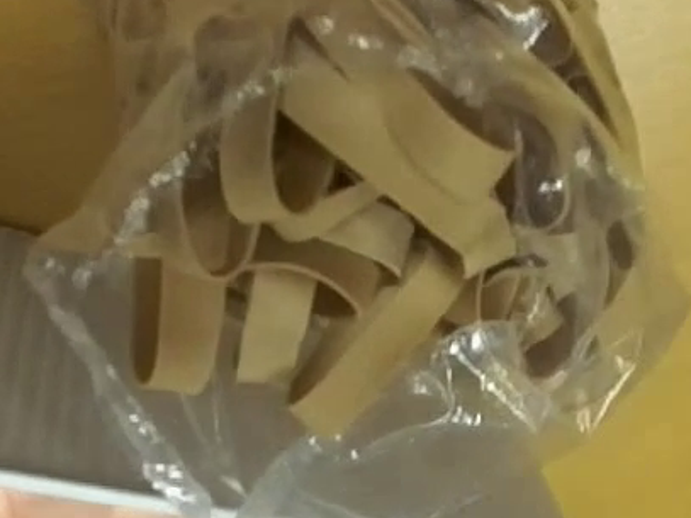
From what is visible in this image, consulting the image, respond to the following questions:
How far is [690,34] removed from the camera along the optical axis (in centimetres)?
47.1

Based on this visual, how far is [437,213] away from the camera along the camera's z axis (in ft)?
0.87

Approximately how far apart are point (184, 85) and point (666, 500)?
1.270 feet

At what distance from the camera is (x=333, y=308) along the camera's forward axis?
28.3cm

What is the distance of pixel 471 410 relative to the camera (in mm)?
291

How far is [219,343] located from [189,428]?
0.02 metres

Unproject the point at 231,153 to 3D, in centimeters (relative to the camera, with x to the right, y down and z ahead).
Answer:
(-2.2, -2.1, 26.3)

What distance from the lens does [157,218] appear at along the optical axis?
0.906 ft

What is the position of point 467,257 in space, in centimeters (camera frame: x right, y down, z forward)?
(2.6, 0.0, 26.9)

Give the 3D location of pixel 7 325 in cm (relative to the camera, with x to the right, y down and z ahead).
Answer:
(-10.0, 2.1, 40.9)

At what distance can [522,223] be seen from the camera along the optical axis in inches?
10.82

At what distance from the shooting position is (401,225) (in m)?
0.27

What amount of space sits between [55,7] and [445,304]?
8.87 inches

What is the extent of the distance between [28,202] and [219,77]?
0.23 metres

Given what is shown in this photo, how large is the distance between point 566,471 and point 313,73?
0.35m

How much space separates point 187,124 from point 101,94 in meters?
0.20

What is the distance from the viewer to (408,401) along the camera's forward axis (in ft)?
0.93

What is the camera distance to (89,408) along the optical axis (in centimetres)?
38.0
